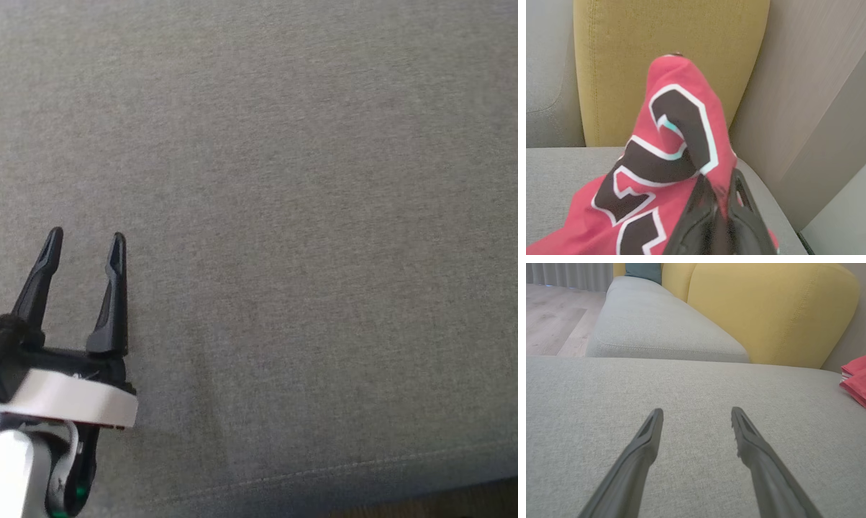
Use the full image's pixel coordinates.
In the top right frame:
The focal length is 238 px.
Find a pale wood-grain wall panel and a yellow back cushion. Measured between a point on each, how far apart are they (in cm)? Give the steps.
Pale wood-grain wall panel: pixel (819, 60), depth ≈ 35.7 cm
Yellow back cushion: pixel (669, 13), depth ≈ 33.2 cm
Offset in the image plane ≈ 22.9 cm
Depth offset = 35.7 - 33.2 = 2.5 cm
Distance = √(offset in the image plane² + depth offset²) = √(22.9² + 2.5²) = 23.0 cm
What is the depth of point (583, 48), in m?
0.36
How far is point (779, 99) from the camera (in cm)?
44.0
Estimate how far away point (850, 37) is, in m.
0.31
